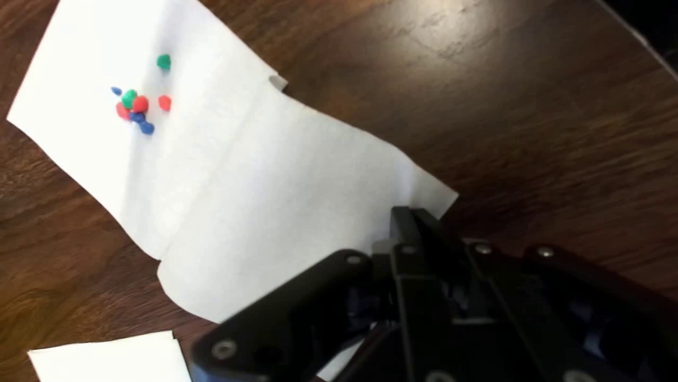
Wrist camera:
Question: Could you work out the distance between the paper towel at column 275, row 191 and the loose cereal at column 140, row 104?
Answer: That's roughly 8.1 centimeters.

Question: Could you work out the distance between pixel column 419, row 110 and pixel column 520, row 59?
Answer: That's roughly 4.1 centimeters.

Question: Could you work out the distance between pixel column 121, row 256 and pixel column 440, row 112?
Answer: That's roughly 18.8 centimeters.

